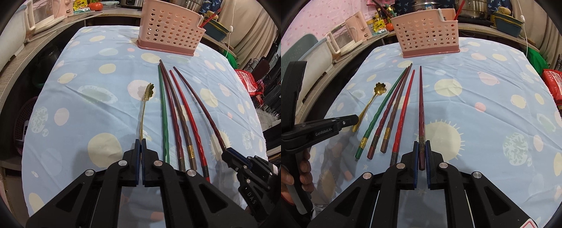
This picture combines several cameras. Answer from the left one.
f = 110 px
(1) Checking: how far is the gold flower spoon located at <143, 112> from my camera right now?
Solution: 6.4 inches
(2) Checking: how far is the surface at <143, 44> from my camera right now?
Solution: 9.8 inches
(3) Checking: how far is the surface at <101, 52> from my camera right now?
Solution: 8.8 inches
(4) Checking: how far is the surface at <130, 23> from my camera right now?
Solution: 19.4 inches
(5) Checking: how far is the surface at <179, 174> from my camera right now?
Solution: 2.8 inches
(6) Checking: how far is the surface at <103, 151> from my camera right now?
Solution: 5.0 inches
